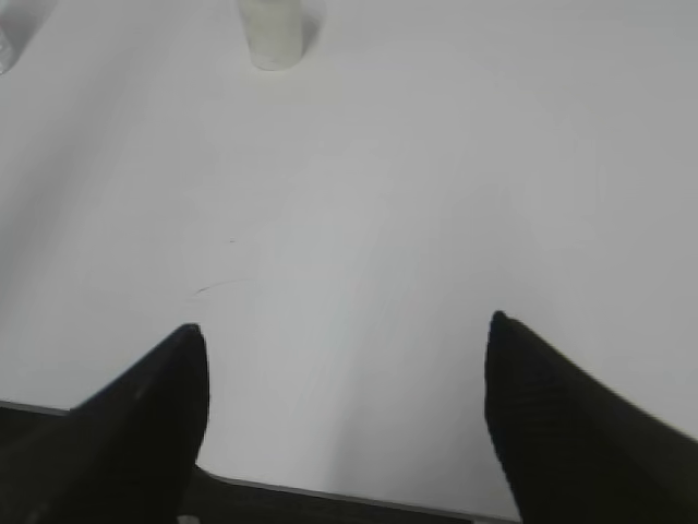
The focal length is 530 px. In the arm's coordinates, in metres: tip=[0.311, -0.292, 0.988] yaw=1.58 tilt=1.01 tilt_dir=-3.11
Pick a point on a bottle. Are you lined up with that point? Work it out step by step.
Bottle: pixel (273, 22)
Where the gripper would land if lowered vertically: (349, 500)
Gap right in the picture ~ -0.063 m
Gap up in the picture ~ 0.388 m
Picture right, in the arm's axes = (cos(yaw), sin(yaw)) = (cos(1.58), sin(1.58)) = (-0.009, 1.000)
Picture up, in the arm's axes = (-sin(yaw), cos(yaw)) = (-1.000, -0.009)
Move = gap right * picture right + gap up * picture up = -0.063 * (-0.009, 1.000) + 0.388 * (-1.000, -0.009) = (-0.387, -0.066) m
Target = tip + move = (0.311, -0.292) + (-0.387, -0.066) = (-0.076, -0.358) m
Distance to move = sqrt((-0.387)**2 + (-0.066)**2) = 0.393 m
Lined up (within 0.02 m)? 0.393 >= 0.02, so no
